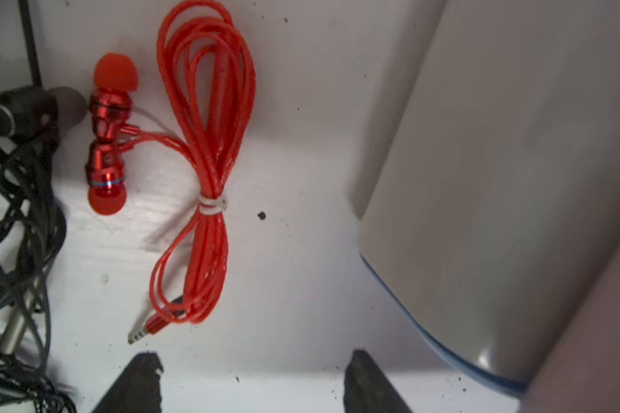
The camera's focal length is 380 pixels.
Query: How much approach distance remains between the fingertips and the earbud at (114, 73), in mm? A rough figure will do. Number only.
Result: 47
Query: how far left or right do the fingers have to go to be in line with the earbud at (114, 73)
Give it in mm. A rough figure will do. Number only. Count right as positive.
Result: -41
